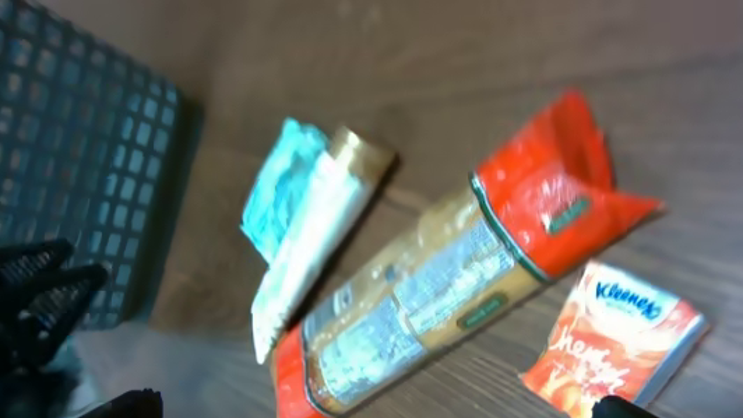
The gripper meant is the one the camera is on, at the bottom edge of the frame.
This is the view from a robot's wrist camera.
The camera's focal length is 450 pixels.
- fingertip plane to the small orange packet at <626, 333> (m): 0.10
- the spaghetti bag at <536, 214> horizontal side vs hand: right
- the spaghetti bag at <536, 214> ahead of fingertips along the gripper's axis (m): 0.15
- the small orange packet at <626, 333> left or right of hand: right
